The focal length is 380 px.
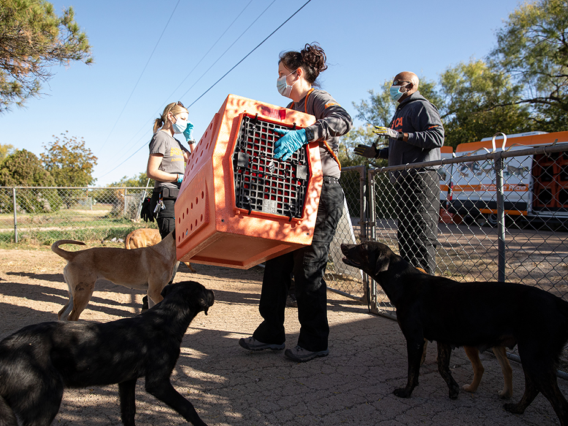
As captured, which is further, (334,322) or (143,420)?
(334,322)

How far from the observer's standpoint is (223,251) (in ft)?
8.66

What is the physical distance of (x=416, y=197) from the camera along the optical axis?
12.0 ft

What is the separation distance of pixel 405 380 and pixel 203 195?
1.92m

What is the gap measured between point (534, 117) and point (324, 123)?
25.7m

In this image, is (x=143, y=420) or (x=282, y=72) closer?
(x=143, y=420)

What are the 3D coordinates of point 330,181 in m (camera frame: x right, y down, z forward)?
(0.35, -0.24, 2.89)

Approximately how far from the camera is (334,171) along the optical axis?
294 centimetres

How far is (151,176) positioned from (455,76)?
1283 inches

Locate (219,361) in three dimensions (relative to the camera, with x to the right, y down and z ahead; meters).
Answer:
(-0.50, 1.16, 2.92)

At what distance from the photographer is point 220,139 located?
2.21m

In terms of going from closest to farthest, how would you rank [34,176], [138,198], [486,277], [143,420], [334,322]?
1. [143,420]
2. [334,322]
3. [486,277]
4. [138,198]
5. [34,176]

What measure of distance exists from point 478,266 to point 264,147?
6.54 meters

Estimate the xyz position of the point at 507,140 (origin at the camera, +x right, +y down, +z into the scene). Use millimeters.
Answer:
(9896, -3211, 17113)

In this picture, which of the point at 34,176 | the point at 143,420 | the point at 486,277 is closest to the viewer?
the point at 143,420

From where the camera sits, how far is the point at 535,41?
21.3 meters

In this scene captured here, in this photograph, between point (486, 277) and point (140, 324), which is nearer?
point (140, 324)

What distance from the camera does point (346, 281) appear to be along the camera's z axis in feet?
19.3

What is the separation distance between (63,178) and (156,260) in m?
28.5

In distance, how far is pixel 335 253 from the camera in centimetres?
572

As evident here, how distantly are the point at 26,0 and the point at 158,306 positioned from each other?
17.6 feet

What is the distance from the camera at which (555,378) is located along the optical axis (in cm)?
206

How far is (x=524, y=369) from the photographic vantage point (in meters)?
2.13
